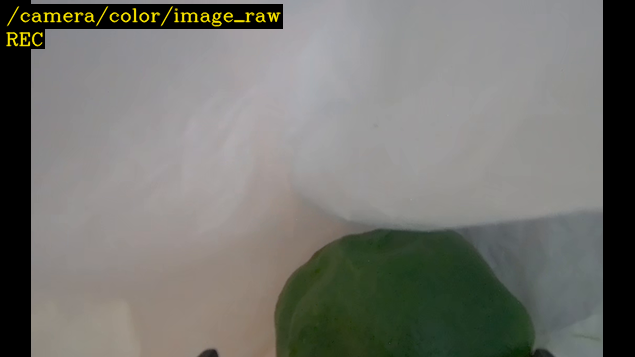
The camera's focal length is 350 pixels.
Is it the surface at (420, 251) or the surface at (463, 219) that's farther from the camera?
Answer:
the surface at (463, 219)
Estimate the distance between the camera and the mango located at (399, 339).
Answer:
8.7 centimeters
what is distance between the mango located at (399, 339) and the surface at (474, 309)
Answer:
2.1 centimeters
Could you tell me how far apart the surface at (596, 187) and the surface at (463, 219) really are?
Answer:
4.5 centimeters
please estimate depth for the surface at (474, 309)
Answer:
8.7 centimeters
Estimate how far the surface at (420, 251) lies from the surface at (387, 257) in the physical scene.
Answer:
1.0 centimeters
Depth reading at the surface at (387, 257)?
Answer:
9.8 centimeters
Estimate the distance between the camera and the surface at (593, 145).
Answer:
9.8 centimeters
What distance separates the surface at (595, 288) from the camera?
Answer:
9.8 centimeters
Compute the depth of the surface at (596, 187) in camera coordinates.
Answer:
9.7 centimeters
